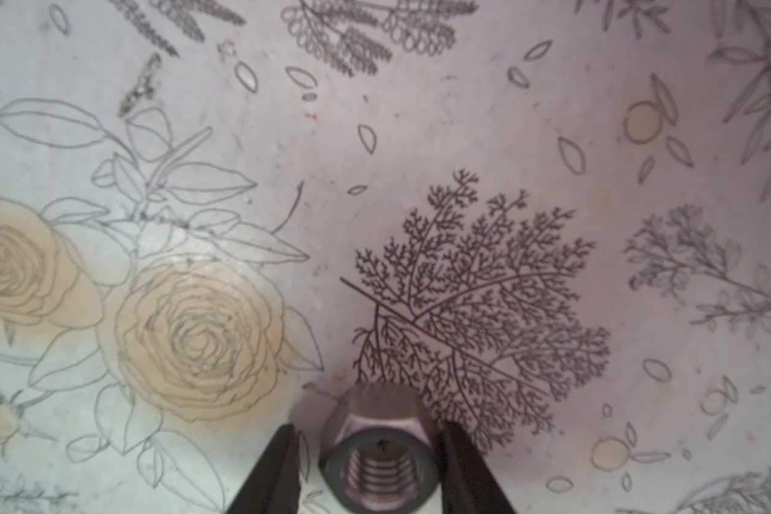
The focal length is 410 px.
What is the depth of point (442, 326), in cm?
9.1
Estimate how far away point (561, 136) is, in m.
0.08
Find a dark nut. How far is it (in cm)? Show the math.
Pixel: (379, 465)
Endpoints: (320, 450), (434, 451)
Apparent size = √((434 − 320)² + (451 − 450)²) = 114 px
True size ≈ 2.4 cm
Depth = focal length × true size ÷ apparent size = 410 × 2.4 ÷ 114 = 8.6 cm
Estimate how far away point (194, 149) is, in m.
0.08
